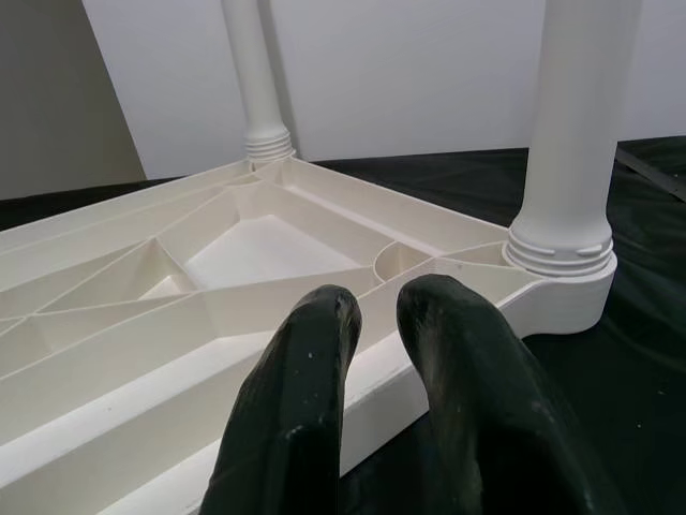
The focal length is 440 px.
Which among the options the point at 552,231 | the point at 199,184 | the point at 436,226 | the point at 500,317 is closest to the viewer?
the point at 500,317

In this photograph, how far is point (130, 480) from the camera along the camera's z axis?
151 mm

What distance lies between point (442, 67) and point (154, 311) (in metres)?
0.384

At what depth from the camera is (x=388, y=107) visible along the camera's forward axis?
1.580 feet

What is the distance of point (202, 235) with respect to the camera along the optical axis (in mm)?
349

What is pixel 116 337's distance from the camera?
201mm

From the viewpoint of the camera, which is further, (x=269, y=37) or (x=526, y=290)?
(x=269, y=37)

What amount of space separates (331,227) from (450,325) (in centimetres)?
25.1

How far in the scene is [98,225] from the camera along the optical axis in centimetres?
33.0

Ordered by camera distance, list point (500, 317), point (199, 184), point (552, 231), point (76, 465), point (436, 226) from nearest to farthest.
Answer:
point (500, 317), point (76, 465), point (552, 231), point (436, 226), point (199, 184)

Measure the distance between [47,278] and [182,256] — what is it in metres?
0.087

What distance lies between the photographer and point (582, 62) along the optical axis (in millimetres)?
165

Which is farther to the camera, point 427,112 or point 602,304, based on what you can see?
point 427,112

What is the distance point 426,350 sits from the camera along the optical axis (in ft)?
0.268

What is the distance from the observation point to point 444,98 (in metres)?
0.468

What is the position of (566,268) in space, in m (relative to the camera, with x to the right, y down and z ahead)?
(0.099, 0.007, 0.193)

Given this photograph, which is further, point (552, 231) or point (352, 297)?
point (552, 231)

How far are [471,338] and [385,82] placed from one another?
449 millimetres

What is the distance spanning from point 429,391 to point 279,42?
463 mm

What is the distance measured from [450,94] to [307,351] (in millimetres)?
455

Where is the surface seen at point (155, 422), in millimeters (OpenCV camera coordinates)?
(-65, 59, 150)

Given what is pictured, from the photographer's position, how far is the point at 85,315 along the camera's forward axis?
217 mm

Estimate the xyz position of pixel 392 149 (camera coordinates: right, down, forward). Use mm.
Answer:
(58, -119, 503)
